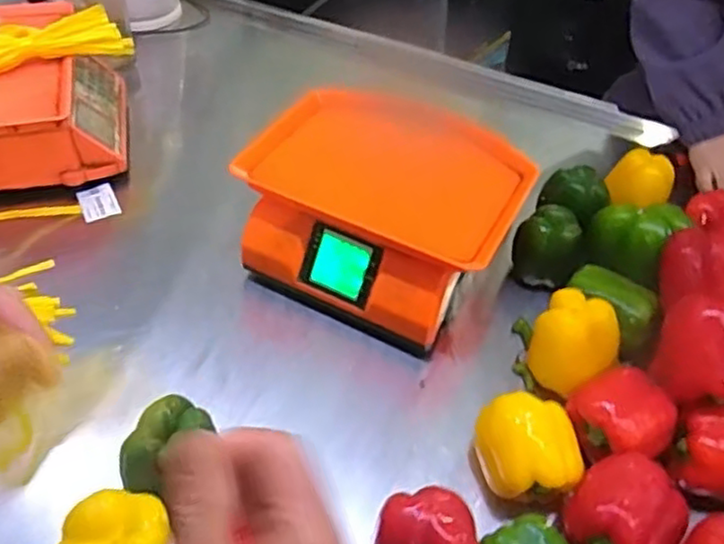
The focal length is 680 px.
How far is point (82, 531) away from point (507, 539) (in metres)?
0.311

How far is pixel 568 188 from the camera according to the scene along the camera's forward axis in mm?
800

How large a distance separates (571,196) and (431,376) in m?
0.278

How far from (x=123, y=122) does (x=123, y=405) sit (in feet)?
1.461

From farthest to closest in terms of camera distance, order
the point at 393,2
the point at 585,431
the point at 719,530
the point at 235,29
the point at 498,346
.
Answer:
1. the point at 393,2
2. the point at 235,29
3. the point at 498,346
4. the point at 585,431
5. the point at 719,530

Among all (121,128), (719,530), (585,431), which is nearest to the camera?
(719,530)

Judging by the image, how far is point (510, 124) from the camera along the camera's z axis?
108.4 centimetres

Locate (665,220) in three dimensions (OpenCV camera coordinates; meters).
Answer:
(0.325, -0.056, 0.735)

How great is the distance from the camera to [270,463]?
265 millimetres

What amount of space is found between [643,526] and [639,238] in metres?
0.316

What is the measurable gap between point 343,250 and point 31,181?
42.5cm

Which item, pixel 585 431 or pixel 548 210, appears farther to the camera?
pixel 548 210

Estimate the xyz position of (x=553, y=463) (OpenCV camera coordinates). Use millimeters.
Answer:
(156, 155, 561)

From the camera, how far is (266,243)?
0.731 metres

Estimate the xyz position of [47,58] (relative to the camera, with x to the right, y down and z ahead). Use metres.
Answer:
(-0.396, -0.268, 0.838)

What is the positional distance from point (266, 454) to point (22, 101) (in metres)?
0.737

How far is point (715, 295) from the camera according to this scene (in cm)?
62.1

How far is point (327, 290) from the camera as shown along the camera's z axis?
28.56 inches

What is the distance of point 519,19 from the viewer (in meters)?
2.312

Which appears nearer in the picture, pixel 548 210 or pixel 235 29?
pixel 548 210

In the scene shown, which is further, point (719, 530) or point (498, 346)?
point (498, 346)

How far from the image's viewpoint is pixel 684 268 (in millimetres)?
654

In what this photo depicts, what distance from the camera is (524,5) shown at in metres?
2.243
